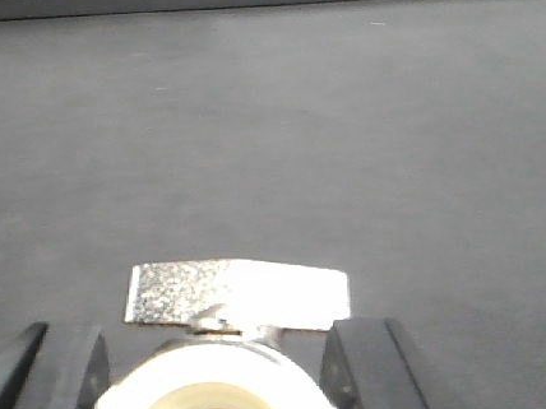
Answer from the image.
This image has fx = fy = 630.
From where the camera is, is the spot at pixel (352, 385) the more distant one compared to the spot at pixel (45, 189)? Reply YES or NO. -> NO
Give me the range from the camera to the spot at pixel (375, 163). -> around 709 millimeters
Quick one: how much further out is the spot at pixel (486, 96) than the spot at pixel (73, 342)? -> around 760 millimeters
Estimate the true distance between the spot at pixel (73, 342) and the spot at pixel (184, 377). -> around 19 millimeters
